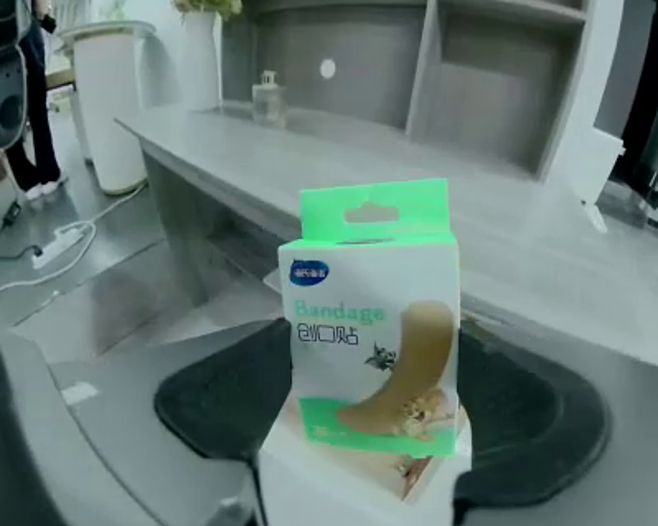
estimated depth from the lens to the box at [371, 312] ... 9.1 cm.
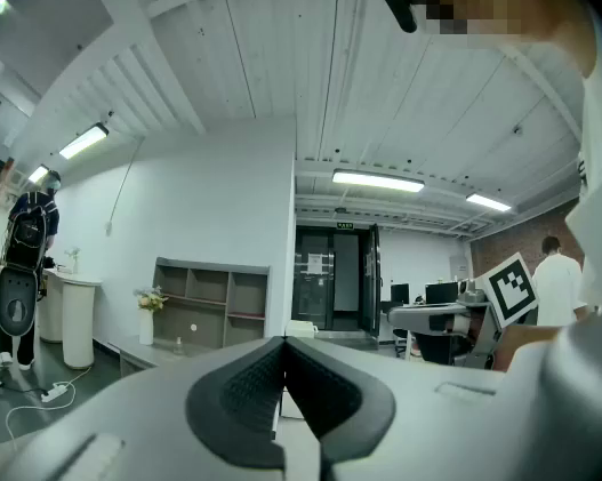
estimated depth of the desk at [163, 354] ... 66.5 cm.
